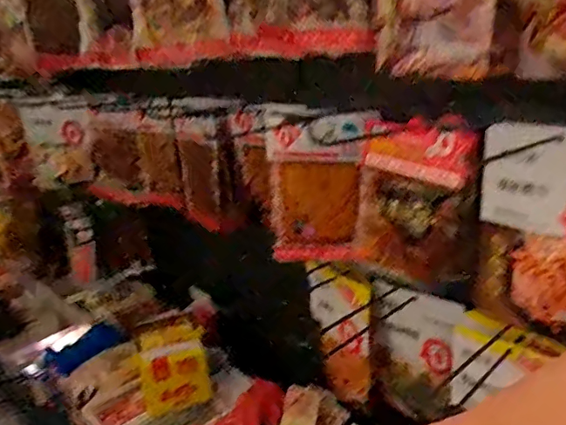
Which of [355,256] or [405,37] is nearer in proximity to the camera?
[405,37]

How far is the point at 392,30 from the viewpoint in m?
0.60

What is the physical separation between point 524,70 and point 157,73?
0.63 metres

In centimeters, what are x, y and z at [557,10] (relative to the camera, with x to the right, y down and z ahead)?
(27.7, -20.5, 48.5)

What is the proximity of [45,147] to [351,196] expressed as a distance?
2.663ft

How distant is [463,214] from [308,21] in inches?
13.11

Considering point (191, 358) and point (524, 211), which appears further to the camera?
point (191, 358)

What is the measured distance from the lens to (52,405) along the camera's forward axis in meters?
1.23

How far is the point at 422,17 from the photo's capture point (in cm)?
55.7

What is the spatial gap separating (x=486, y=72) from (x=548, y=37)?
2.79 inches

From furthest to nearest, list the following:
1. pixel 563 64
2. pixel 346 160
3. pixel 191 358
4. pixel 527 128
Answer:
pixel 191 358 > pixel 346 160 > pixel 527 128 > pixel 563 64

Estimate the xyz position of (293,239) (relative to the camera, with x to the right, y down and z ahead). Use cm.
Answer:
(2.0, 4.6, 86.8)

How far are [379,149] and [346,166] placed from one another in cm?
8.5

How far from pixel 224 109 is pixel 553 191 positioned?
561mm

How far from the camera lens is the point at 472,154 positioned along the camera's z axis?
0.63 metres

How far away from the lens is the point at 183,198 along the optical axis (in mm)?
1144

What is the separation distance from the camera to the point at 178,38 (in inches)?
35.68

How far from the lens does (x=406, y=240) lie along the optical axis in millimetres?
717

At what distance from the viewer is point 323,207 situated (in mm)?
840

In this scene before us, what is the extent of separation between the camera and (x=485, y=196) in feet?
2.04

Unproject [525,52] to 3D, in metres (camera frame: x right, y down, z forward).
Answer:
(0.260, -0.172, 0.521)

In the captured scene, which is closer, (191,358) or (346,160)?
(346,160)

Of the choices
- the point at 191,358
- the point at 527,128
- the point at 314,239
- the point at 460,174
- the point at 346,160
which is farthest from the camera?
the point at 191,358
